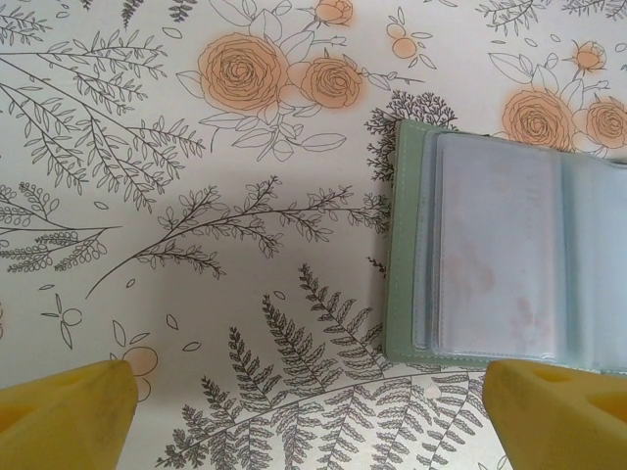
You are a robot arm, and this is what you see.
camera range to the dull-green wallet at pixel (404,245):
16.0 cm
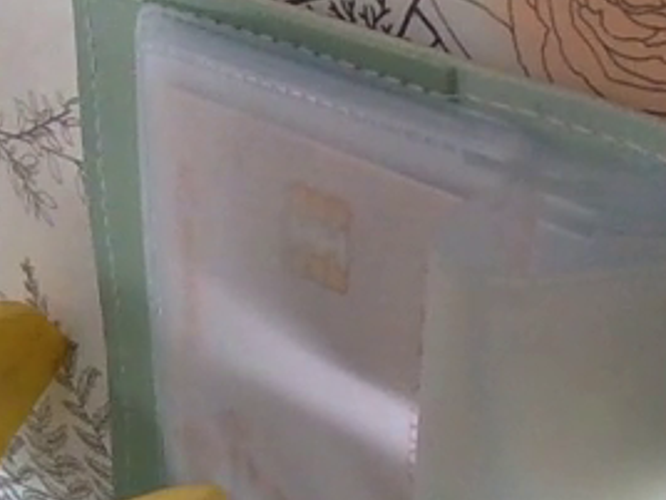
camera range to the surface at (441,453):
10.3 cm
